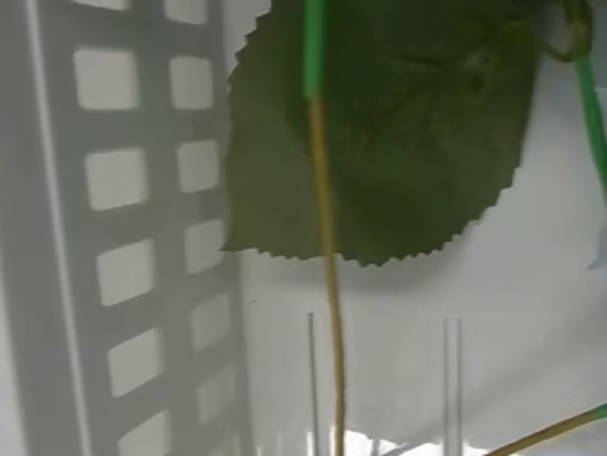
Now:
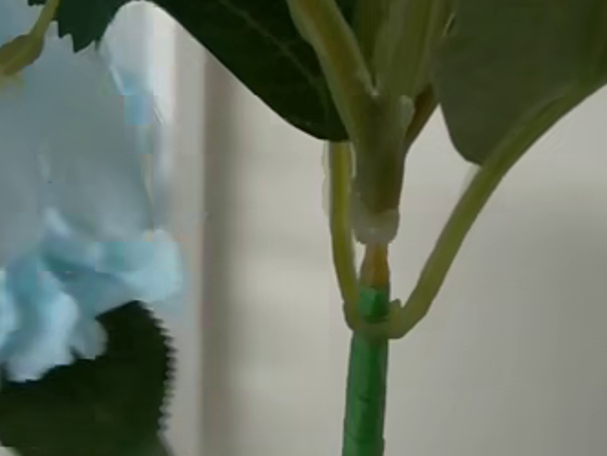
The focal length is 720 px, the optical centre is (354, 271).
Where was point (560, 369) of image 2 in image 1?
out of view
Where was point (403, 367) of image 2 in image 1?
out of view
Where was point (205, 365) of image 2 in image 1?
out of view
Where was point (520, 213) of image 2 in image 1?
out of view
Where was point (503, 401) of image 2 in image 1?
out of view
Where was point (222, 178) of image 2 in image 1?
out of view
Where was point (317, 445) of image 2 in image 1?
out of view
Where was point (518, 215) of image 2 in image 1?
out of view
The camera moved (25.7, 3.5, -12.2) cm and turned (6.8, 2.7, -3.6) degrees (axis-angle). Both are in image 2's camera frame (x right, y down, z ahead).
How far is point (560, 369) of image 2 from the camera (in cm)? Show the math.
Same point in image 1: out of view, so can't triangulate
Depth by eye ≈ 29.4 cm
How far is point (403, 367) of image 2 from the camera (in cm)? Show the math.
Same point in image 1: out of view, so can't triangulate
Depth by eye ≈ 30.9 cm
